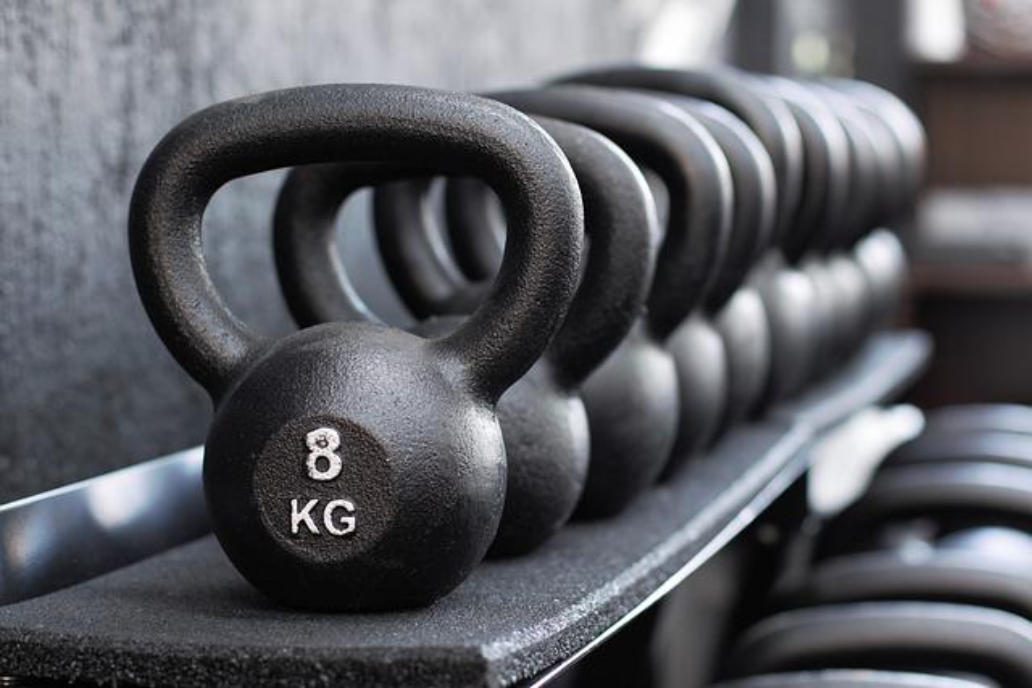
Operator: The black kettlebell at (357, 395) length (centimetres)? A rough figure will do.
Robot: Estimated 21 centimetres.
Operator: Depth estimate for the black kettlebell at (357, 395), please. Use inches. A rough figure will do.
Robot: 42 inches or so.
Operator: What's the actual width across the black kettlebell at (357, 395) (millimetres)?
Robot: Close to 151 millimetres.
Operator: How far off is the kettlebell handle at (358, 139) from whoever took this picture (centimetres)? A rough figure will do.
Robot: It's roughly 110 centimetres from the lens.
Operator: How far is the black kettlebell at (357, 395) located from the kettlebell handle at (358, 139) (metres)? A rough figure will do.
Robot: 0.11 metres or so.
